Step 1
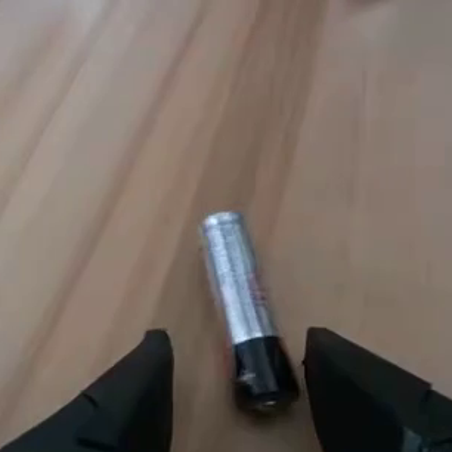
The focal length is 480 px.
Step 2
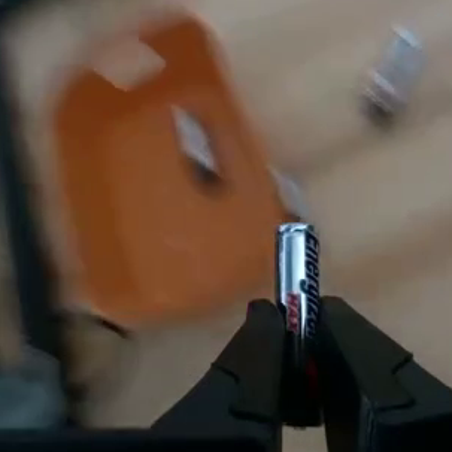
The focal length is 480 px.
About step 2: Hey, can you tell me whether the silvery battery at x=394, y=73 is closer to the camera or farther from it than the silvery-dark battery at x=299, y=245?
farther
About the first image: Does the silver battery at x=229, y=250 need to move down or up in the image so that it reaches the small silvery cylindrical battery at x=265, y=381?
down
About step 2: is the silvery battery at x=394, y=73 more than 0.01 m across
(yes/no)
yes
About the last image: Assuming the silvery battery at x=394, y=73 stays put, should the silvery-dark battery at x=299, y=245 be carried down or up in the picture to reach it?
up
